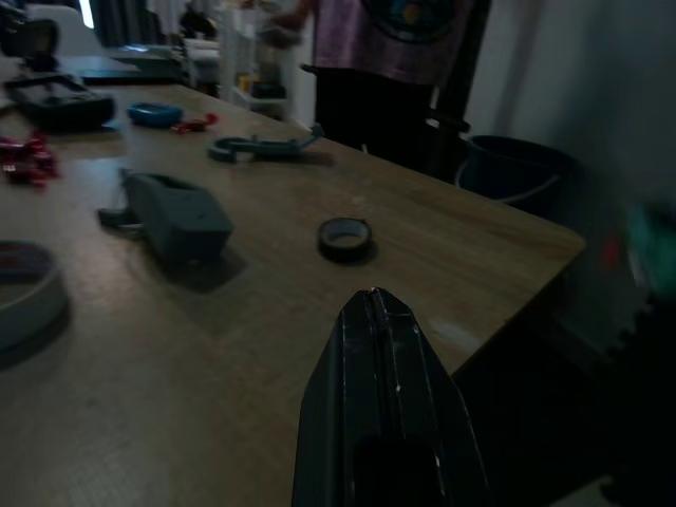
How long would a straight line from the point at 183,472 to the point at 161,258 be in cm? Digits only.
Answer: 17.9
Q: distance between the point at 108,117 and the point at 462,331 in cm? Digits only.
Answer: 55.6
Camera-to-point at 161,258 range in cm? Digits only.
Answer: 32.2
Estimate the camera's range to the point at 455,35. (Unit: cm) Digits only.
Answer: 93.8
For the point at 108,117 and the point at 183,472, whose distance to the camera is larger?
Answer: point at 108,117
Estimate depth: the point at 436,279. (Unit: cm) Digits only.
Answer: 32.8
